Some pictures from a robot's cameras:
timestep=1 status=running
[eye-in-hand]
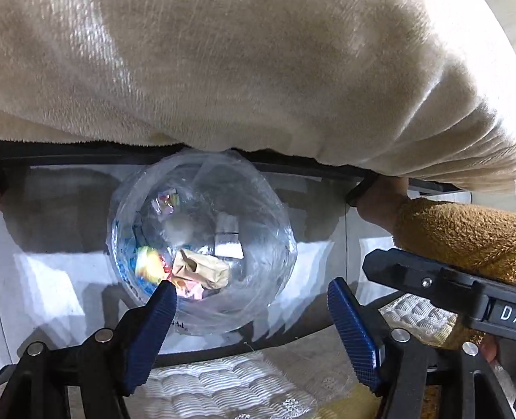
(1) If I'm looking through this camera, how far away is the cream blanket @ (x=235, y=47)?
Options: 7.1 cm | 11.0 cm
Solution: 7.1 cm
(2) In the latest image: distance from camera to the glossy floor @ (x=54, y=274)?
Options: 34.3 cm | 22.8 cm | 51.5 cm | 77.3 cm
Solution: 34.3 cm
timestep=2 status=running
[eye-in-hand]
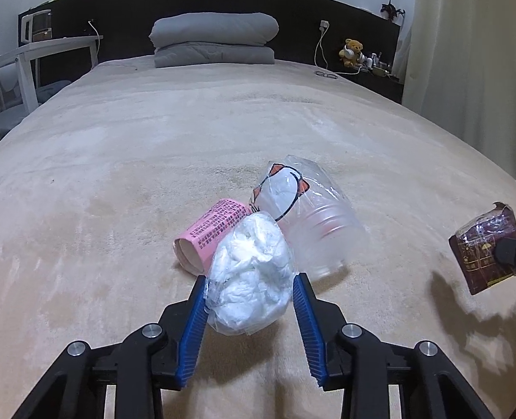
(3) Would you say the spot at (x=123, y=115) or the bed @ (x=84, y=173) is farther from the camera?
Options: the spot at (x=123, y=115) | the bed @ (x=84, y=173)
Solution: the spot at (x=123, y=115)
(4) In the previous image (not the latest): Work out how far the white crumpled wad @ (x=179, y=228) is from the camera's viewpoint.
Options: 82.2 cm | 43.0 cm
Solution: 43.0 cm
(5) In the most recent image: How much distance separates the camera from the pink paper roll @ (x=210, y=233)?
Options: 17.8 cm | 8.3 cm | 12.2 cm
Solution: 17.8 cm
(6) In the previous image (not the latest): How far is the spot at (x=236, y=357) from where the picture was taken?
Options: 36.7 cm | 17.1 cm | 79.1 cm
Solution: 36.7 cm
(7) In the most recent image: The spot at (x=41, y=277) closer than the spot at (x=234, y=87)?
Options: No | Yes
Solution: Yes
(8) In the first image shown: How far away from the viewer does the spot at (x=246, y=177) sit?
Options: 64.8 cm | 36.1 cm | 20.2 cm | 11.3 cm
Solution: 36.1 cm
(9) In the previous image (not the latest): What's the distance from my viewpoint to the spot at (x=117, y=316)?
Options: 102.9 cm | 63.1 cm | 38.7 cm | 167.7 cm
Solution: 38.7 cm
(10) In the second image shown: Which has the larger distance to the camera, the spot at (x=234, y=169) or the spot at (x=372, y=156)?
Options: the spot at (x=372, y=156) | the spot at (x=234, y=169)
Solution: the spot at (x=372, y=156)
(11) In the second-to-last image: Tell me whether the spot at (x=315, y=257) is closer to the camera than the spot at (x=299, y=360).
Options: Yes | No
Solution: No
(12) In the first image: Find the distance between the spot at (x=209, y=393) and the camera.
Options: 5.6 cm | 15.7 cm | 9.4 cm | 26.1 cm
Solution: 26.1 cm
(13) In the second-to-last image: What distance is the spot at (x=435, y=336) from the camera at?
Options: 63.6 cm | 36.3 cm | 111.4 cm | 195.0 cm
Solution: 36.3 cm
